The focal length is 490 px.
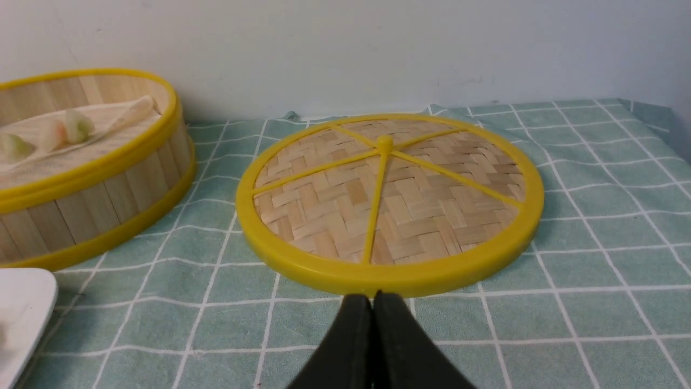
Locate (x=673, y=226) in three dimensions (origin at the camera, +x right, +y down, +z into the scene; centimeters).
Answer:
(23.8, 1.7, 36.9)

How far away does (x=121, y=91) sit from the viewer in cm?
54.0

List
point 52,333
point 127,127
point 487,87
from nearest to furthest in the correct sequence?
point 52,333 < point 127,127 < point 487,87

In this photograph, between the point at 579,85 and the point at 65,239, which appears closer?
the point at 65,239

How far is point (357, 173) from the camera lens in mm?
398

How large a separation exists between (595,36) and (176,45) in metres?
0.448

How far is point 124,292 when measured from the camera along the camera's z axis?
0.348 m

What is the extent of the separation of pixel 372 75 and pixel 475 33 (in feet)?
0.389

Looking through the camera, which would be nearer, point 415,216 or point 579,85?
point 415,216

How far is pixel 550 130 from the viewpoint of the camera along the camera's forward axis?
0.508 meters

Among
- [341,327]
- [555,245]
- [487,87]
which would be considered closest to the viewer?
[341,327]

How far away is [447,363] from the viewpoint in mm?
83

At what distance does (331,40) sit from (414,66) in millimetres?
95

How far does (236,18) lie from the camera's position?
516 mm

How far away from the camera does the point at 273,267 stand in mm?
356

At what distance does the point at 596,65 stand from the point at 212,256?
45.2cm

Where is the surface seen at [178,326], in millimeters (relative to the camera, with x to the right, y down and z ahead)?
(-115, 80, 320)

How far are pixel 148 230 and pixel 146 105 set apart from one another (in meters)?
0.176

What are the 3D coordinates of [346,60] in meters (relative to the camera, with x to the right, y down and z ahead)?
(-0.011, -0.157, 0.540)

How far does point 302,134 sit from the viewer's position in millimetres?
497

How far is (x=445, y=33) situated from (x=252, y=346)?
1.252 ft

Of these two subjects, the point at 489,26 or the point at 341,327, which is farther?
the point at 489,26

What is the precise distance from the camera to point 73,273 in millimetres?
371
